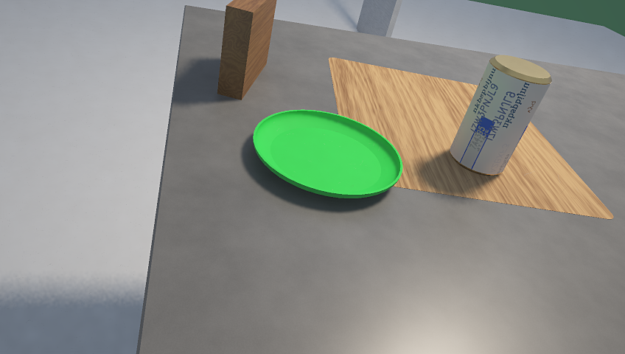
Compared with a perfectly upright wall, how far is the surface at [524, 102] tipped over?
approx. 0°
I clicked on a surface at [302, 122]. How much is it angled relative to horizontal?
approx. 21°
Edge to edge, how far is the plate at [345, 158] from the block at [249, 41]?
approx. 6.4 centimetres
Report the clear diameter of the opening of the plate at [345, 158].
approx. 15.2 centimetres
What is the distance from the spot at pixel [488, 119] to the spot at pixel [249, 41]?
approx. 27.4 centimetres
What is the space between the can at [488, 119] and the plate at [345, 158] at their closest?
approx. 8.3 centimetres
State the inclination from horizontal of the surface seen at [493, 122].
approx. 90°
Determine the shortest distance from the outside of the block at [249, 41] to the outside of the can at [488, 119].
approx. 25.7 centimetres
